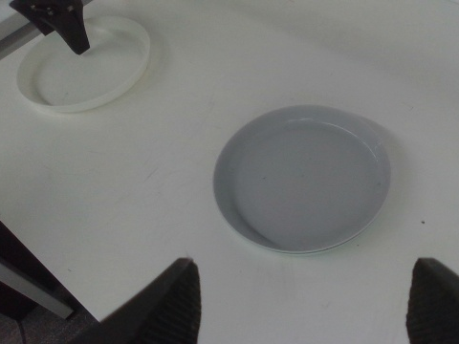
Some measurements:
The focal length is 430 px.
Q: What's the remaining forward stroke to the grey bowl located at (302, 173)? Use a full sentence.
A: In the gripper's forward direction, the gap from the tips to the grey bowl located at (302, 173) measures 32.6 cm.
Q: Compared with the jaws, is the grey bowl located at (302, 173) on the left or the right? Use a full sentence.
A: To grasp the grey bowl located at (302, 173), the jaws have to slide right.
